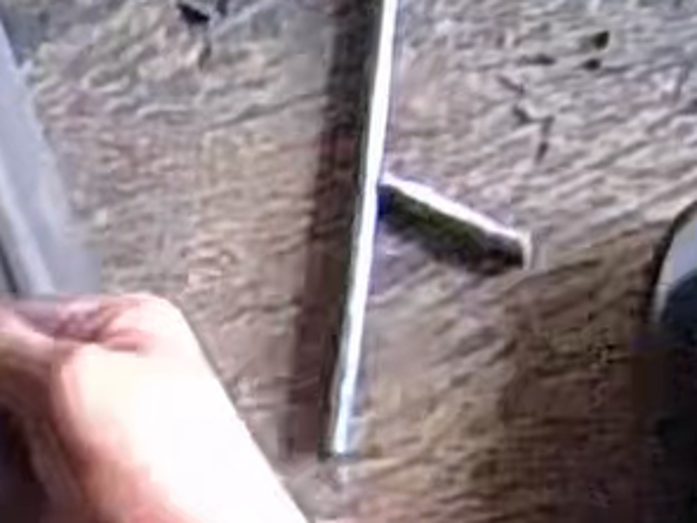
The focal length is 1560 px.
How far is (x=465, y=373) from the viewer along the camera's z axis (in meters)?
0.610

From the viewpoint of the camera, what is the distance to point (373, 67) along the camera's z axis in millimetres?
619

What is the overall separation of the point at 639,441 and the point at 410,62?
173mm

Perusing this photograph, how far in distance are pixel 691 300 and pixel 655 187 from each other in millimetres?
68

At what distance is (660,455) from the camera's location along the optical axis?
0.581 m

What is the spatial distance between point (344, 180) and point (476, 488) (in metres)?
0.129

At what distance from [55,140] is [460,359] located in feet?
0.603

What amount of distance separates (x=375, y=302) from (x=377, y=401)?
3.8 centimetres

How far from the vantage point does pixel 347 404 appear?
599 mm

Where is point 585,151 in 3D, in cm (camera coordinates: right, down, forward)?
(9.5, -4.4, 62.0)

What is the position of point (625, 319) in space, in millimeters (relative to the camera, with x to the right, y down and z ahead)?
(107, 22, 607)

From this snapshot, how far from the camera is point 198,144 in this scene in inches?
24.50

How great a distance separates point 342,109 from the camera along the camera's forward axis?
0.617 meters

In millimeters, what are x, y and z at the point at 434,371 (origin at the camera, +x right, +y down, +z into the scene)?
(33, 42, 611)

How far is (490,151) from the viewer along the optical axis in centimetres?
62.2

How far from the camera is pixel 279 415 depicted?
0.608 meters

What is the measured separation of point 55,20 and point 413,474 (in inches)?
9.16

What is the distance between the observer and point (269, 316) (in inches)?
24.04
